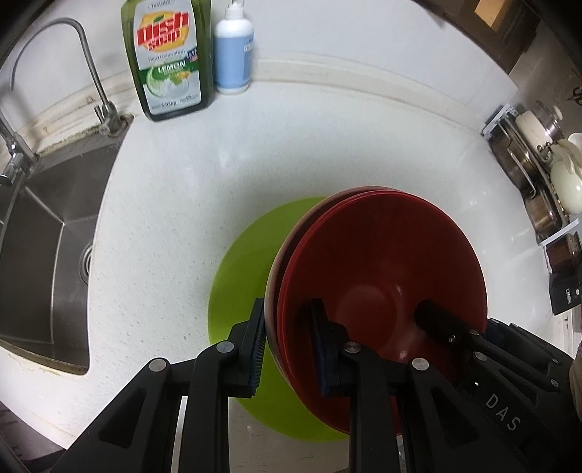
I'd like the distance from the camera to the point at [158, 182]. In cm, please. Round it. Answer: about 21 cm
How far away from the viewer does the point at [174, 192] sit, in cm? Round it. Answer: about 21 cm
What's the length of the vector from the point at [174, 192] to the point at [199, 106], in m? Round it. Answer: about 0.15 m
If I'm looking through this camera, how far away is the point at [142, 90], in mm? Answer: about 194 mm
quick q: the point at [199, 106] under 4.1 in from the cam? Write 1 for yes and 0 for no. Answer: 0
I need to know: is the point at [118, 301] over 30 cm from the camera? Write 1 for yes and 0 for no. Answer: 0
